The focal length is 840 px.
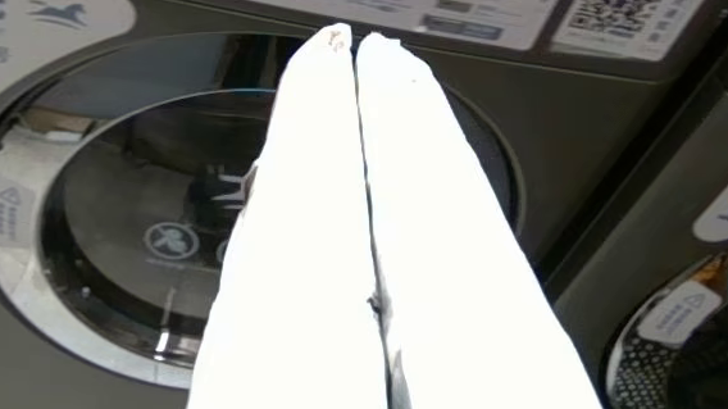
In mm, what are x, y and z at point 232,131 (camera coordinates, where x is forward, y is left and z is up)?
(745, 118, 66)

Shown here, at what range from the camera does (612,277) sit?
94.4cm

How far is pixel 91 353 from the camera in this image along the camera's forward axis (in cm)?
95.5

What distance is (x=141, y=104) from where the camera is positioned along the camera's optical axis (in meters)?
0.703

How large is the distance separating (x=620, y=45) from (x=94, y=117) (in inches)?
17.49

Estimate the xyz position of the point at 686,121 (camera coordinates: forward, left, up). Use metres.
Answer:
(0.810, -0.295, 0.079)

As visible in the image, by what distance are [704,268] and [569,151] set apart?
22.4 cm

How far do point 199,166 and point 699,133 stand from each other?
460 millimetres

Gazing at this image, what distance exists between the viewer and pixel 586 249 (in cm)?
94.9

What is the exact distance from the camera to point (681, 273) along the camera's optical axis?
91.9 centimetres

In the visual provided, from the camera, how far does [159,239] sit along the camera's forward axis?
2.782 ft

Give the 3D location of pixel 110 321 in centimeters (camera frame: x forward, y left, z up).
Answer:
(93.8, 28.4, -13.0)

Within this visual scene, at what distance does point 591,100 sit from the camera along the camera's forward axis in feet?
2.464

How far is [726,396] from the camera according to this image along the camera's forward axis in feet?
3.577

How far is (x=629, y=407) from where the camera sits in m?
1.090

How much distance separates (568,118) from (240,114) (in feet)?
0.949

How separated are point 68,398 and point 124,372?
11.3 cm
